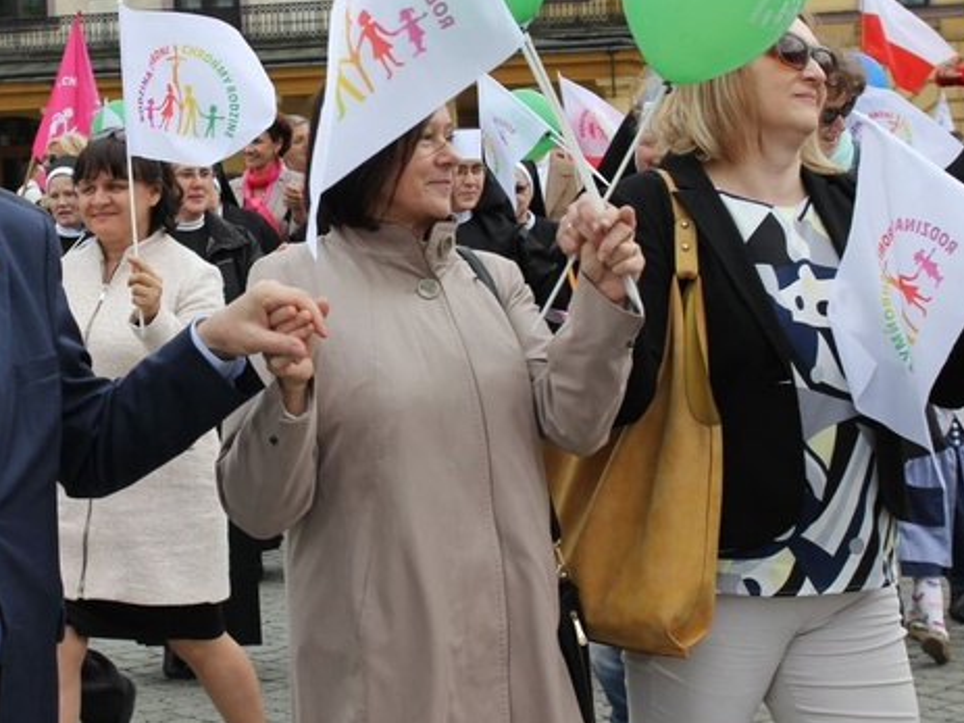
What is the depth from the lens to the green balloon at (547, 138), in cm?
1035.9
